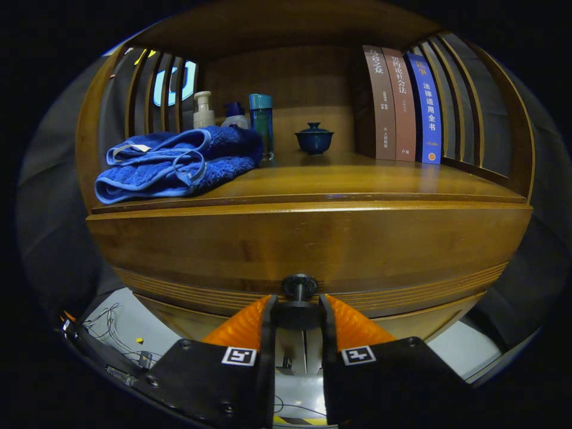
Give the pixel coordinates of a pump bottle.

[204, 108]

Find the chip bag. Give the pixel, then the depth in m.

I can't see the chip bag here.

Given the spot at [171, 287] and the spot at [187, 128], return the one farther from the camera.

The spot at [187, 128]

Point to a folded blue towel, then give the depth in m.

[176, 161], 0.125 metres

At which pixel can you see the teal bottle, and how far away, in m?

[261, 122], 0.301 metres

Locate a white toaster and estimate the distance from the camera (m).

This image doesn't seem to have a white toaster in it.

